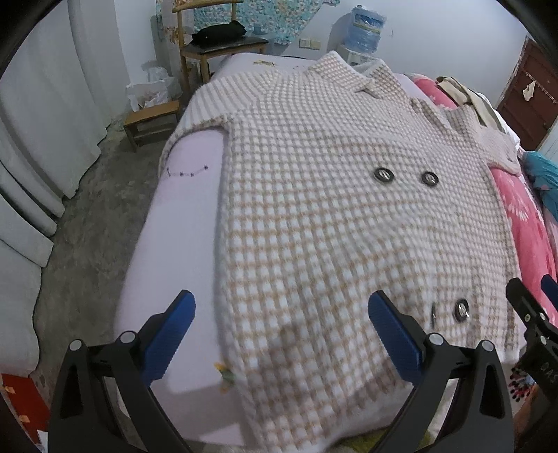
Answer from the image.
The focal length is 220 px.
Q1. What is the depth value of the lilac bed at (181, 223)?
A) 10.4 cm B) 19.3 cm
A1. B

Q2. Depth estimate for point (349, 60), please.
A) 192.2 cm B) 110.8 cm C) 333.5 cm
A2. B

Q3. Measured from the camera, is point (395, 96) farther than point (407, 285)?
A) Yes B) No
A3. A

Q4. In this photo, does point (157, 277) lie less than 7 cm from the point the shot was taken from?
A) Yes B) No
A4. B

